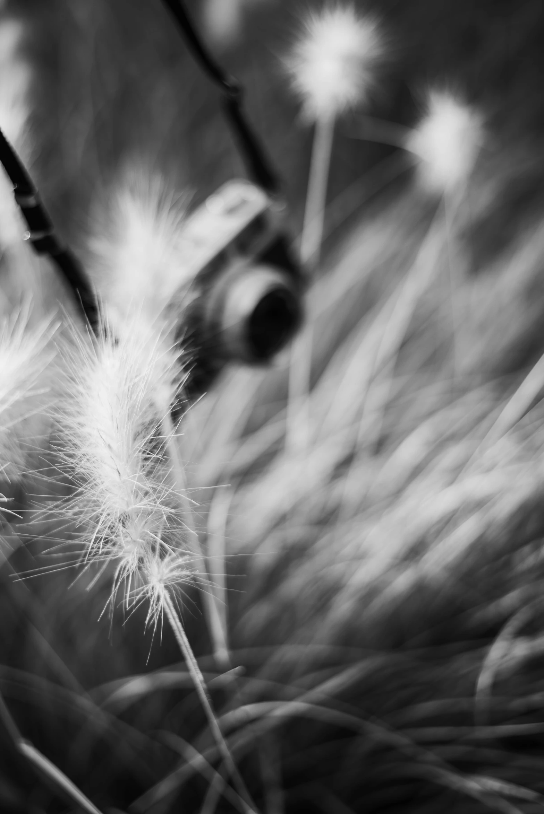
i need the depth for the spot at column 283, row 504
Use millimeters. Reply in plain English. From the viewpoint of this photo, the spot at column 283, row 504 is 528mm away.
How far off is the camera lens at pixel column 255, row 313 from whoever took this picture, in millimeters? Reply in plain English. The camera sees the camera lens at pixel column 255, row 313 at a depth of 397mm.
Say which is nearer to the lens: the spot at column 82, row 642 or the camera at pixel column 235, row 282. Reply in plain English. From the camera's viewpoint, the closer of the spot at column 82, row 642 and the camera at pixel column 235, row 282 is the camera at pixel column 235, row 282.
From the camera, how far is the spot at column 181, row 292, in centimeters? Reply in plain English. The spot at column 181, row 292 appears at a camera distance of 40.0cm.
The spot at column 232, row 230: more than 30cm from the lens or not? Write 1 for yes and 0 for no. 1
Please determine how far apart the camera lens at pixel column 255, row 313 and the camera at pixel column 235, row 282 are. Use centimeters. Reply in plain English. The real-world distance between the camera lens at pixel column 255, row 313 and the camera at pixel column 235, row 282 is approximately 1.9cm.
